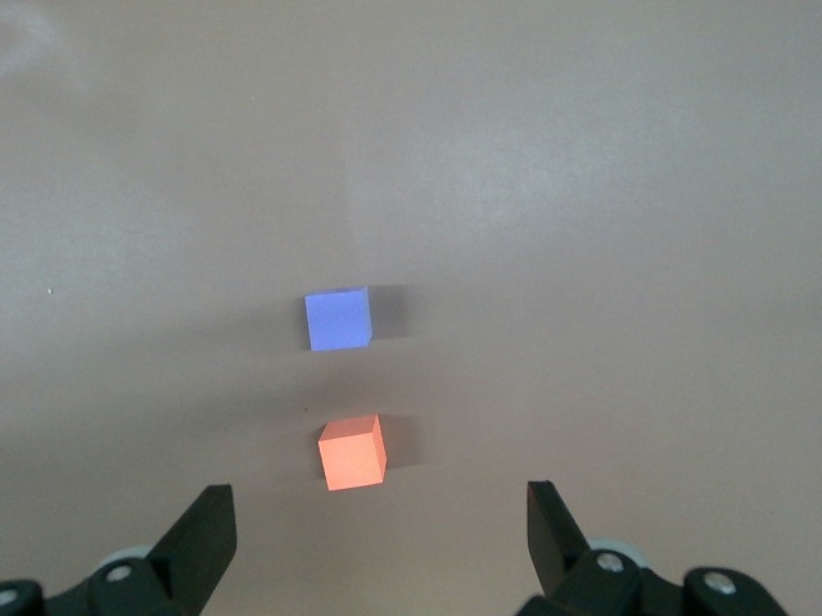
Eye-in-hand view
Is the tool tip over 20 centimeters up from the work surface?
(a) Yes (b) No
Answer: a
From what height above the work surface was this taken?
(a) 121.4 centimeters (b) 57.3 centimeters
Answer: b
